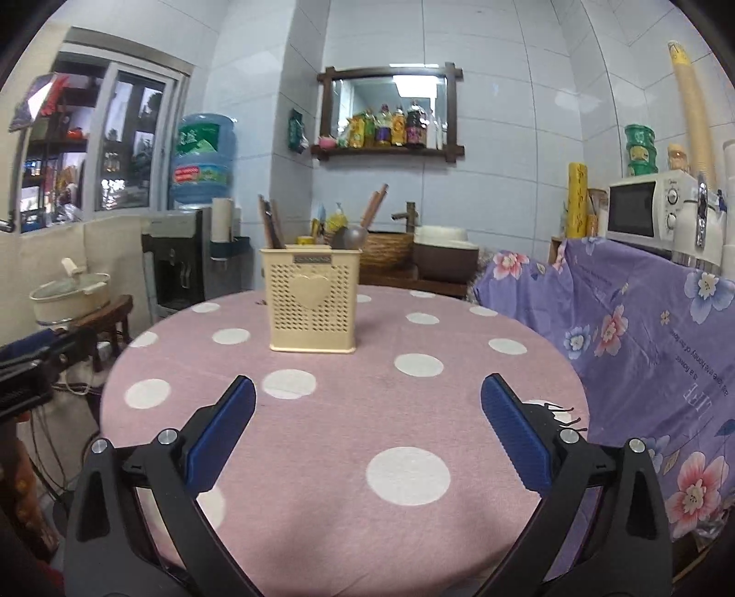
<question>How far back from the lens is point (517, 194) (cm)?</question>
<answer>120.7 centimeters.</answer>
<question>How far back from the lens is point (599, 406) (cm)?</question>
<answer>54.5 centimeters.</answer>
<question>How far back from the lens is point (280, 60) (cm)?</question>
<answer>90.1 centimeters.</answer>
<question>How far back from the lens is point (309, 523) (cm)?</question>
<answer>15.1 centimeters.</answer>
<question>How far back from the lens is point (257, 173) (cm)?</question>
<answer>106.6 centimeters.</answer>
